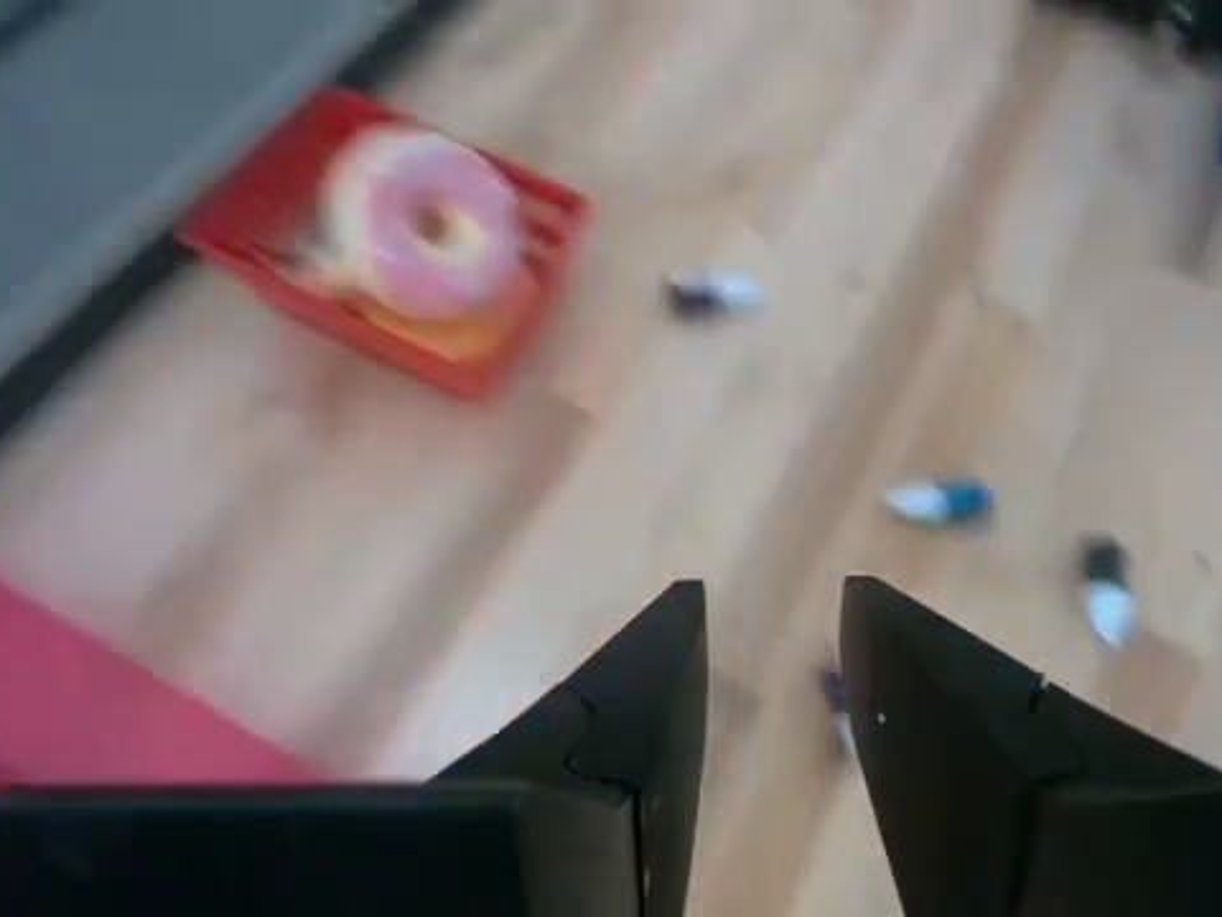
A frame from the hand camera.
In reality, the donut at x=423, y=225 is 8.2 centimeters wide.
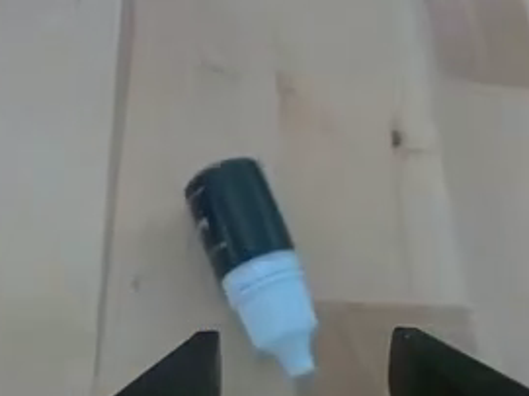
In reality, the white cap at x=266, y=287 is 1.5 centimeters wide.
